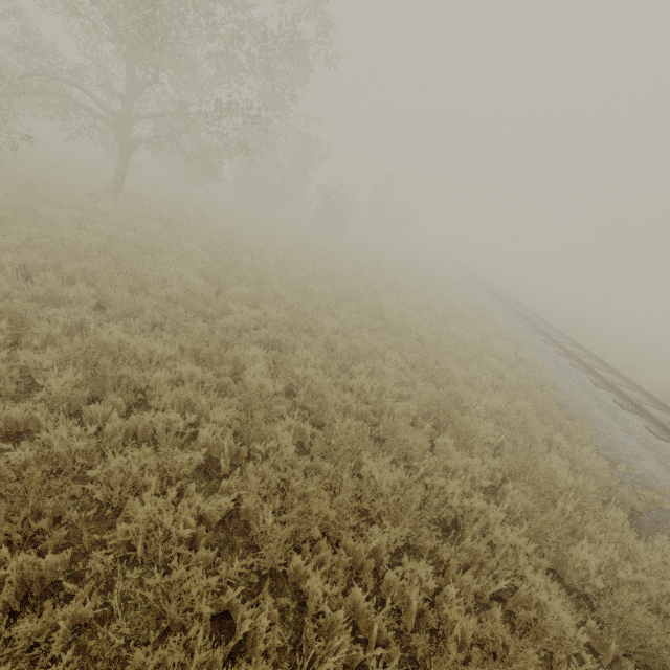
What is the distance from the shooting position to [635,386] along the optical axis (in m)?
11.1

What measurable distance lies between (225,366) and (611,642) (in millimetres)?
5773

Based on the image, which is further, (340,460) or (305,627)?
(340,460)

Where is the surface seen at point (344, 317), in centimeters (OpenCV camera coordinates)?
(30, -52, 999)

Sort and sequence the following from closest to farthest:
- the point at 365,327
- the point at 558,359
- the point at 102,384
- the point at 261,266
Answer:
the point at 102,384 → the point at 365,327 → the point at 261,266 → the point at 558,359

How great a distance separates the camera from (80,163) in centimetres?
1800

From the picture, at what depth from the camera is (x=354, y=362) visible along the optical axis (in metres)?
7.22

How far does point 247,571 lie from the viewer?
10.0 ft

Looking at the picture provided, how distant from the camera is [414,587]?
3.22 m

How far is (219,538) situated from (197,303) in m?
4.80

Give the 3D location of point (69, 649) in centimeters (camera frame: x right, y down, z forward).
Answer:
(-188, 223, 237)

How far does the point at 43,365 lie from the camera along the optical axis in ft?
14.0

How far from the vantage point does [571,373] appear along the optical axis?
10.9 m

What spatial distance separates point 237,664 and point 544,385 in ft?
31.8

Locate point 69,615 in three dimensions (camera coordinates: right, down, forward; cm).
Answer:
(-188, 198, 237)

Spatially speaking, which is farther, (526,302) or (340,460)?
(526,302)

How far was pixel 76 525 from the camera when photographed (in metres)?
3.08

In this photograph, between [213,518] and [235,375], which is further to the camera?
[235,375]

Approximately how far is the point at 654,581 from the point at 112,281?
9546mm

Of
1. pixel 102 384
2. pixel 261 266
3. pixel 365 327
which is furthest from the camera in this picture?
pixel 261 266

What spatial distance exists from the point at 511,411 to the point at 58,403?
7.95 metres

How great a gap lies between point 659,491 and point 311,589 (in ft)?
20.9

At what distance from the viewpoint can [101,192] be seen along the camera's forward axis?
13.1 metres
